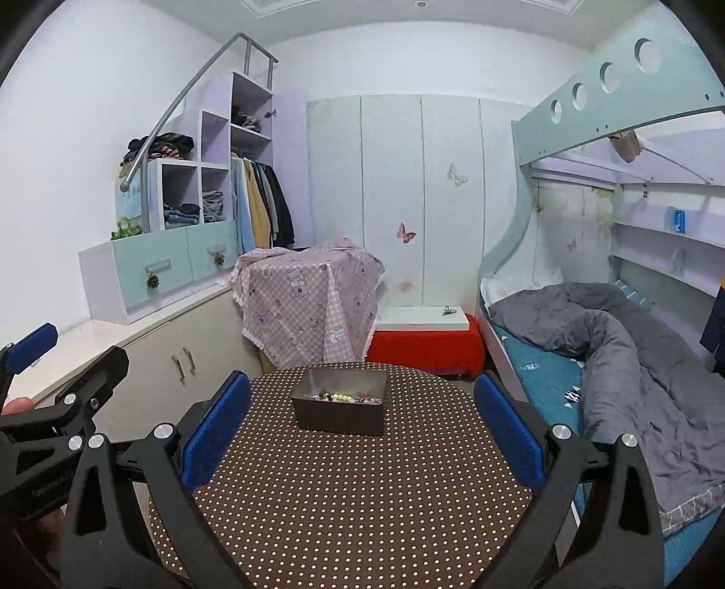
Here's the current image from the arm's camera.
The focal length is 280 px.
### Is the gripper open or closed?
Open.

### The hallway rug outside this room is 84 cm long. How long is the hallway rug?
84 cm.

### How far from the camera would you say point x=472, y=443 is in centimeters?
35.7

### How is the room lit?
Brightly and fairly evenly.

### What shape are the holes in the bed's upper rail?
The holes are round.

